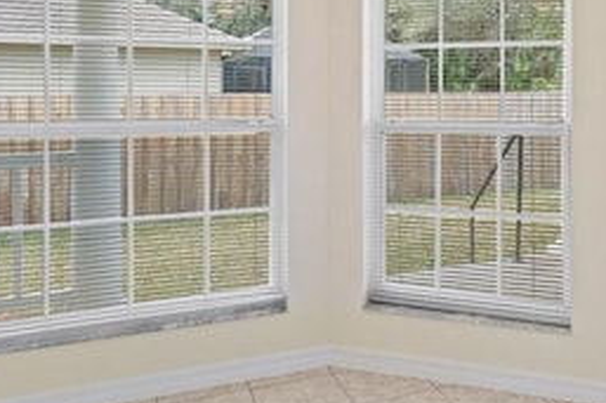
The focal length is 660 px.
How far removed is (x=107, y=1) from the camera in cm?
309

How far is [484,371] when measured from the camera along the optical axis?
3.11 meters

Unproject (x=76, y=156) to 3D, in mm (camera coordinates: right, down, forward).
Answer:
(-938, -222, 3197)

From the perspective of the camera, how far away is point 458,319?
10.3 feet

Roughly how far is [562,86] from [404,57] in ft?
2.56

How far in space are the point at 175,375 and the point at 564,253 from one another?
1833 millimetres

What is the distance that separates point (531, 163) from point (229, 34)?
154cm

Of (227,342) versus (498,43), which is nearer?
(498,43)

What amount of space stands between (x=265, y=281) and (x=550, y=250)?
1.39 metres

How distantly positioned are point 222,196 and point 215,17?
85 cm

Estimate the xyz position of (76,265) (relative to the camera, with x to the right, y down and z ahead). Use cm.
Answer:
(-93, 24, 328)

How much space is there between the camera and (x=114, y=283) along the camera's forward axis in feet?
10.9

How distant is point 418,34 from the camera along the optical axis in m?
3.06

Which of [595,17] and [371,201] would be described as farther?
[371,201]

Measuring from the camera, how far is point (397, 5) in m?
3.10

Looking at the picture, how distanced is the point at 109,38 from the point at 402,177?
1.45 meters

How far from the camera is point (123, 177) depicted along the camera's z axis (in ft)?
10.6

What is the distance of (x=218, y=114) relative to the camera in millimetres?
3287

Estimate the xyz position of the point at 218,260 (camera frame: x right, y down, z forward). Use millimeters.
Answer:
(-362, 254, 3409)

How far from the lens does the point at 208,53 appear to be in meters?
3.22

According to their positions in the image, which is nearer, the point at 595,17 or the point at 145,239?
the point at 595,17
